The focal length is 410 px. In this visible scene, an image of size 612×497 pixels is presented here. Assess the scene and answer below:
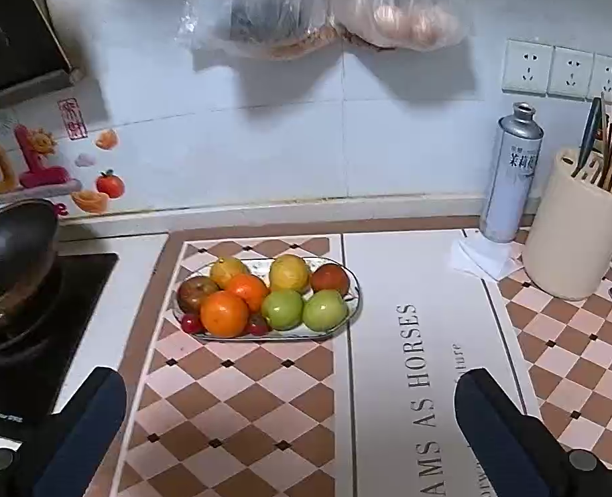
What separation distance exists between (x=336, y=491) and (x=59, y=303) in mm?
566

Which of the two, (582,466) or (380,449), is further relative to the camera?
(380,449)

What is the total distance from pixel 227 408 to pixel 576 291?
559 mm

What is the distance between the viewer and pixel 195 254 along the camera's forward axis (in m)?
0.732

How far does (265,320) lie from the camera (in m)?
0.561

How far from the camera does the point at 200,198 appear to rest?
0.758 metres

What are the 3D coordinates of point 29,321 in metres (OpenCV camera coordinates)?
(-0.433, 0.114, 0.540)

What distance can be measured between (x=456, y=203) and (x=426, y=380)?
1.219 feet

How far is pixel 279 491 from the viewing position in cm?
41.2

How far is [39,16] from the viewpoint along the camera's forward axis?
40.8 cm

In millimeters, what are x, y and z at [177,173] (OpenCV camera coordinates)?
(-232, -138, 721)

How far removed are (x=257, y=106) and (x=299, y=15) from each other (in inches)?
7.76

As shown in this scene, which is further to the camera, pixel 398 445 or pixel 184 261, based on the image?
pixel 184 261

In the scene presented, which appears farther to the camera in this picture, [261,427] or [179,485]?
[261,427]

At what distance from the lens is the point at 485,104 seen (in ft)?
2.041

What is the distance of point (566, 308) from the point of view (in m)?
0.570

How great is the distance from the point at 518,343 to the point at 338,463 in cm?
30.9

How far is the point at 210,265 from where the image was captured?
26.58 inches

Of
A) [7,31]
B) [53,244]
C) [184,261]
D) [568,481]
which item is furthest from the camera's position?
[184,261]

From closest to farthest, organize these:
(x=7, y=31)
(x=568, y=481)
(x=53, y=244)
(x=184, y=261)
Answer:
(x=568, y=481) < (x=7, y=31) < (x=53, y=244) < (x=184, y=261)

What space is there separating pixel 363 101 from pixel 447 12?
0.217m

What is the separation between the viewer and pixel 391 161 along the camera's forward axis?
705mm

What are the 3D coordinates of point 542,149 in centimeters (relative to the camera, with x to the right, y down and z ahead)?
(44.0, -18.4, 66.4)
